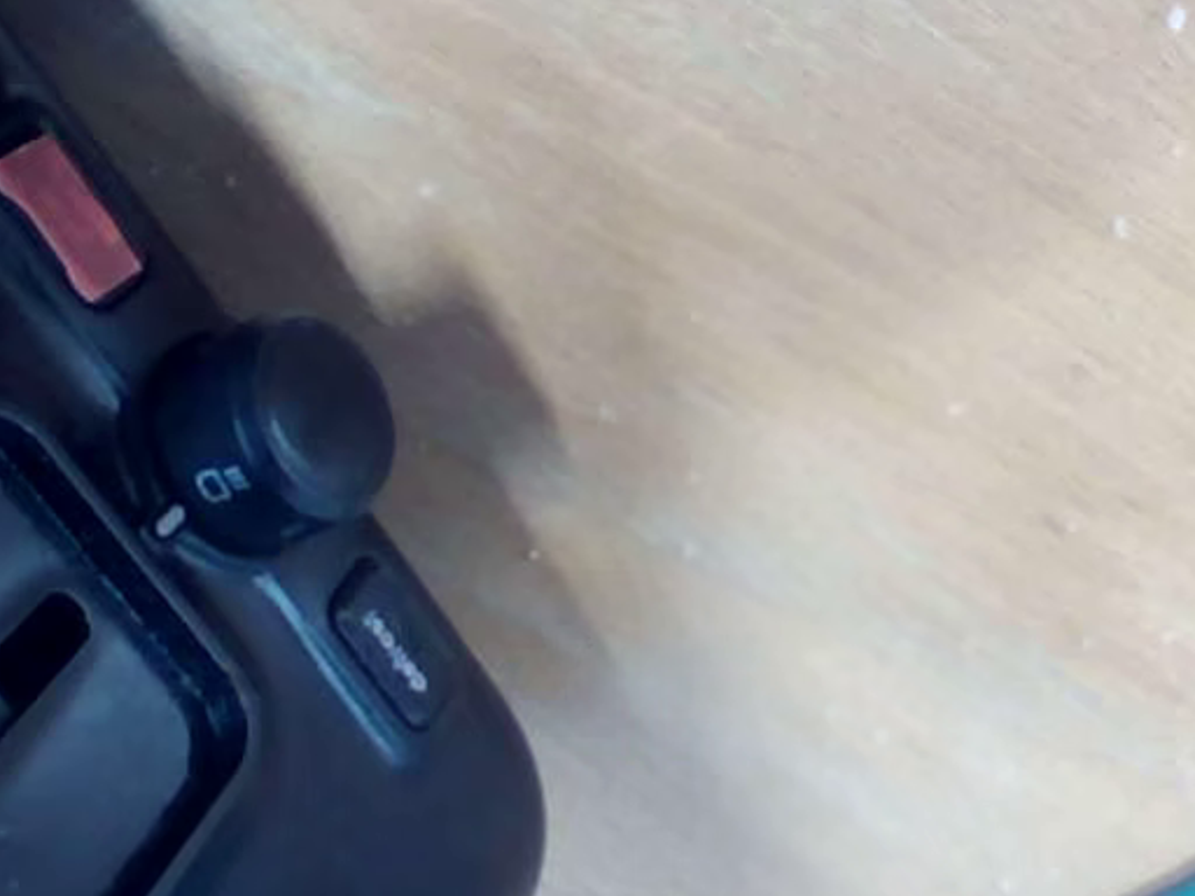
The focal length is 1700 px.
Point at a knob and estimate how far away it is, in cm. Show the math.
Location: (271, 400)
Endpoints: (163, 478), (383, 385)
Size in the image = √((383 − 163)² + (478 − 385)²) = 239 px
True size ≈ 3.7 cm
Distance from the camera = focal length × true size / size in the image = 1700 × 3.7 / 239 = 26.3 cm
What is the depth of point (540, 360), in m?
0.33
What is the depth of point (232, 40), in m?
0.31
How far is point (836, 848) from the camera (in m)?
0.37
